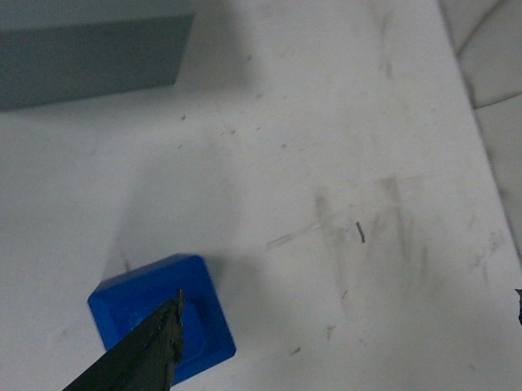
Is the block at [139, 291] inside 6 centimetres of the manipulator's finger tips? Return a boolean.
Answer:
false
